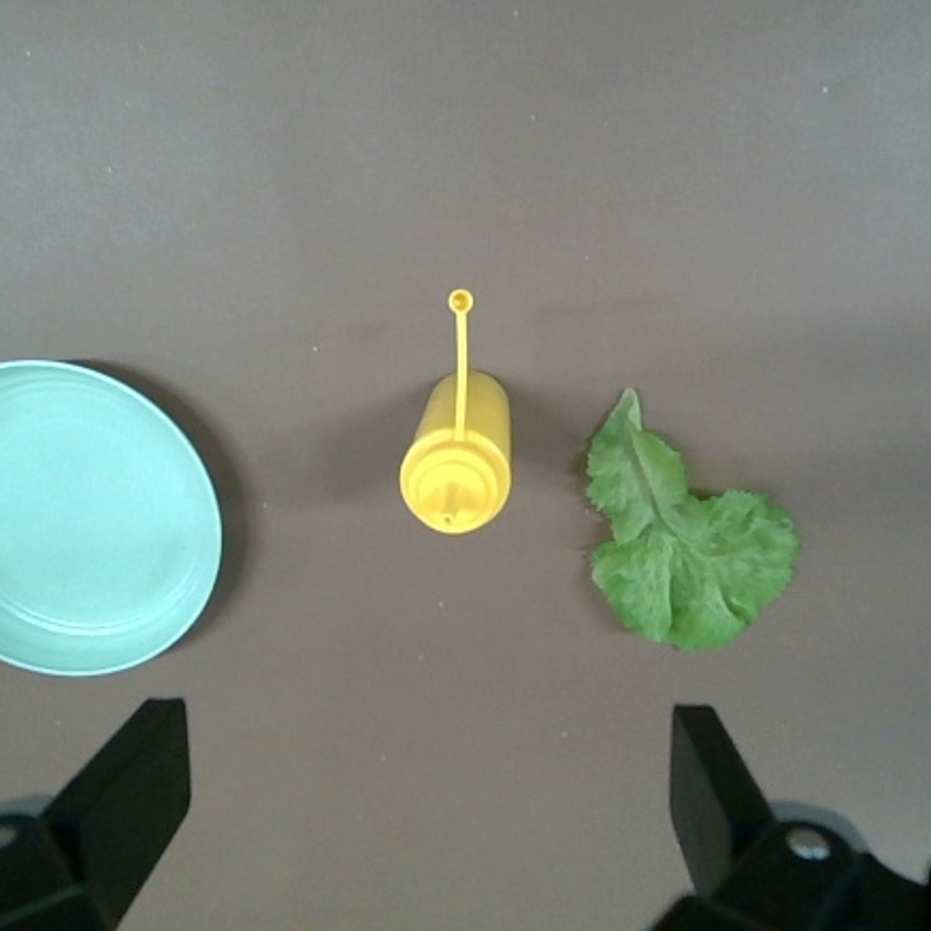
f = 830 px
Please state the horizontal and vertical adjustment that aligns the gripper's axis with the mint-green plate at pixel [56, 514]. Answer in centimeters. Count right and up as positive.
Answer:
(-25.2, -3.5)
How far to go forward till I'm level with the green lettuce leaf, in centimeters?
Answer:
32.8
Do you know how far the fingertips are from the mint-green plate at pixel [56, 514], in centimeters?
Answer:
42.4
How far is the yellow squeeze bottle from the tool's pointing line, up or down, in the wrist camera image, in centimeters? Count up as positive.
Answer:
1.9
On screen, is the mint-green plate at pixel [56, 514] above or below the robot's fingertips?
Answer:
above
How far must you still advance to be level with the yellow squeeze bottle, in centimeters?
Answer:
17.9
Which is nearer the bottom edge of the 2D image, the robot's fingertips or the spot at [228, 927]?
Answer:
the spot at [228, 927]
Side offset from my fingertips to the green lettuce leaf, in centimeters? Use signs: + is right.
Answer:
13.5
